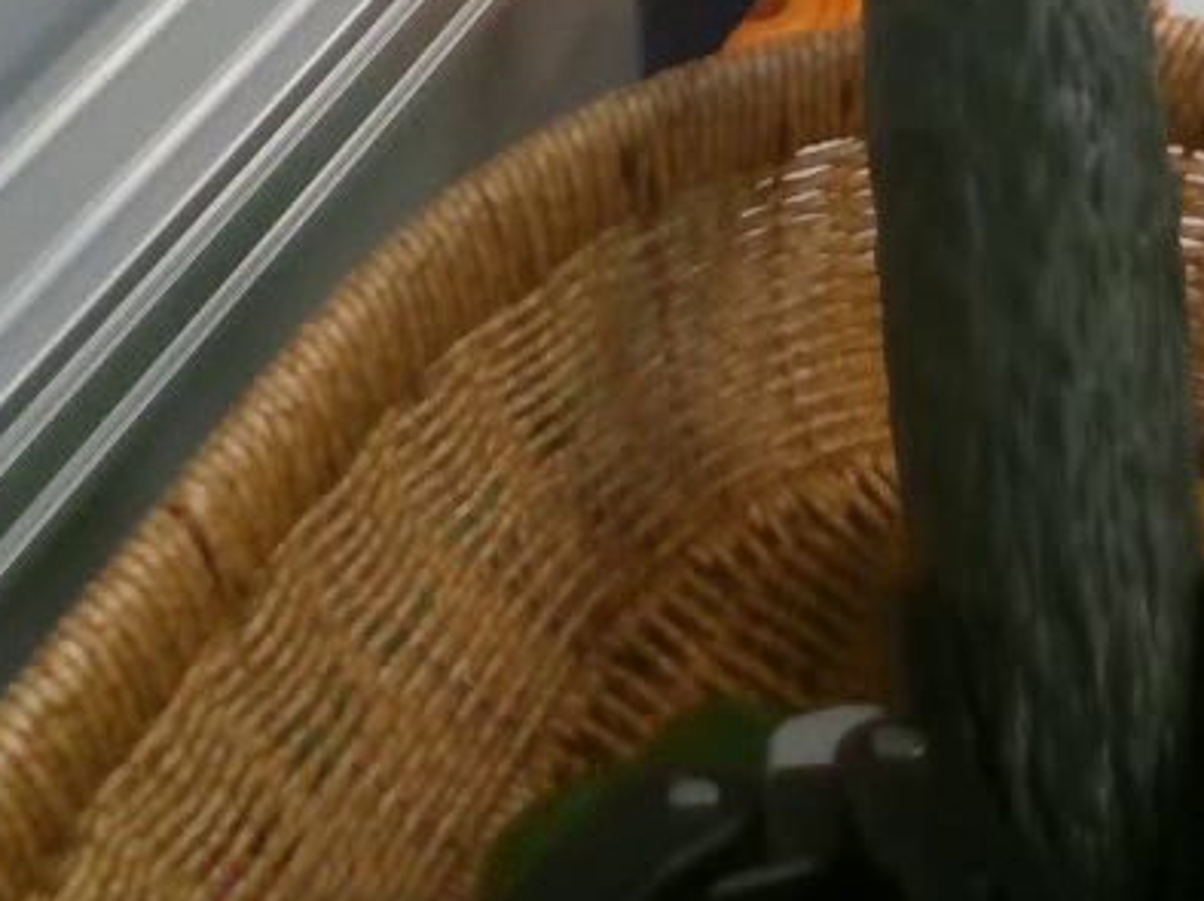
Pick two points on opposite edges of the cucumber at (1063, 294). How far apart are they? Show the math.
Physical span ≈ 2.6 cm
Opposite edges: (885, 315), (1179, 281)
Span in pixels = √((1179 - 885)² + (315 - 281)²) = 296 px
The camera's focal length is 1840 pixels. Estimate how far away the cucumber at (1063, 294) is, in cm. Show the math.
Depth = focal length · physical span / span in pixels = 1840 · 2.6 / 296 = 16.2 cm
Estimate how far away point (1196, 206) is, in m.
0.333
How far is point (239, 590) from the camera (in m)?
0.267
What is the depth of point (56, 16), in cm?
41.8
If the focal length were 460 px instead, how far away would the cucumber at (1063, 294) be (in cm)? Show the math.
Depth = focal length · physical span / span in pixels = 460 · 2.6 / 296 = 4.0 cm
